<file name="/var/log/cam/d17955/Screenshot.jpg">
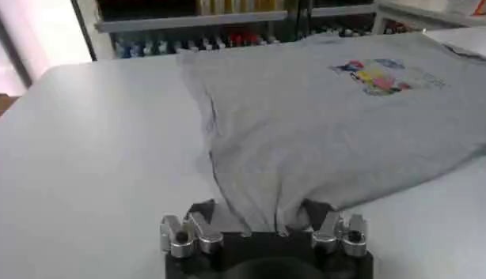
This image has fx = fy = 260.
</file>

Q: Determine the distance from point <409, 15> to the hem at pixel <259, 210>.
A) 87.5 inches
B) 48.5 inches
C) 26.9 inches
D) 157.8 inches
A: B
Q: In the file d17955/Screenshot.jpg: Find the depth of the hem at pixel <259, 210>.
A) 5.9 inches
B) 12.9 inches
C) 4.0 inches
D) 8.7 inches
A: D
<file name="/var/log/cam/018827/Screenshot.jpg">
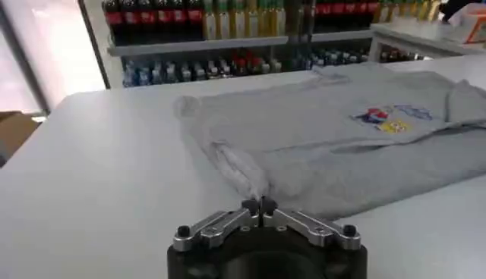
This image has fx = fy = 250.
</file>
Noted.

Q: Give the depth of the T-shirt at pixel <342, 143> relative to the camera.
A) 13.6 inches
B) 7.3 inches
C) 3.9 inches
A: A
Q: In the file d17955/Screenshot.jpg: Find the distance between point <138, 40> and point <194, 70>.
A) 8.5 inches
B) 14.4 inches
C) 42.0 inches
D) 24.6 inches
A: C
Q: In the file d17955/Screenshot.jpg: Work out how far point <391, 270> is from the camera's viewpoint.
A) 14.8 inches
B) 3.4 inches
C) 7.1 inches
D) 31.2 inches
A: C
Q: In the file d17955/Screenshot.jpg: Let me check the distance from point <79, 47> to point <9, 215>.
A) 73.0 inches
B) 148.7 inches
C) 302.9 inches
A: A
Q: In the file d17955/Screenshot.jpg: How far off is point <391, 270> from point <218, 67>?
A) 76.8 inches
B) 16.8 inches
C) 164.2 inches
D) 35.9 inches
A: B
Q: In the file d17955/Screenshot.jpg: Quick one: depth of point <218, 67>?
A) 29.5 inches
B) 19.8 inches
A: B
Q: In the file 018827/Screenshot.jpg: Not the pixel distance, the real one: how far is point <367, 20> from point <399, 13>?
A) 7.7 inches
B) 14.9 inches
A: A
